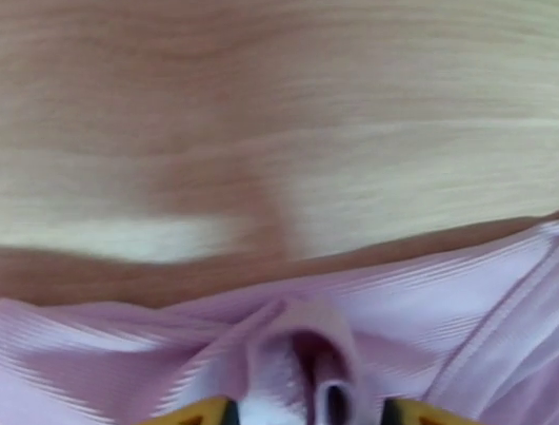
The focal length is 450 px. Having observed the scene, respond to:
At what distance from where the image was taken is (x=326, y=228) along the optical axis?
0.436ft

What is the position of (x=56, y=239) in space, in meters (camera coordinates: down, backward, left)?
(0.009, -0.119, 0.066)

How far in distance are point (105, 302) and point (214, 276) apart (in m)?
0.036

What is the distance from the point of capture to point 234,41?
4.25 inches

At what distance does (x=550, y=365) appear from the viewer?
0.188m

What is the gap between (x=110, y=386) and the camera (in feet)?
0.366

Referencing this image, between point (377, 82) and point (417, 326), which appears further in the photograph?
point (417, 326)

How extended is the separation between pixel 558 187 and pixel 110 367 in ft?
0.553

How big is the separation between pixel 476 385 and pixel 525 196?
7.6cm

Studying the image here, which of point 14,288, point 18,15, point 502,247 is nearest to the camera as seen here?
point 18,15

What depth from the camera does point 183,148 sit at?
116 millimetres

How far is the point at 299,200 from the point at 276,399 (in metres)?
0.056

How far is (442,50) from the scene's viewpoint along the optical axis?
0.118m

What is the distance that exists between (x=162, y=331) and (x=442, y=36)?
118mm

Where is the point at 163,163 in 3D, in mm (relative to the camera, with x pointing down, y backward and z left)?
(-13, -117, 31)

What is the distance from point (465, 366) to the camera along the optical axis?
0.509ft

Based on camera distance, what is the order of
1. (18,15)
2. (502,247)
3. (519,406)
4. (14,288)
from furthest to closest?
(519,406)
(502,247)
(14,288)
(18,15)

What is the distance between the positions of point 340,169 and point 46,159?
8.4cm

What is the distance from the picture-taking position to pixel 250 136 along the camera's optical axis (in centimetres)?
11.8

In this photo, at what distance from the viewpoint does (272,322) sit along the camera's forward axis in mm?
121

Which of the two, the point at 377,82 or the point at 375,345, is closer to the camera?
the point at 377,82

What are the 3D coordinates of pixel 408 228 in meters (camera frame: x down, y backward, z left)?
(0.005, -0.139, -0.042)
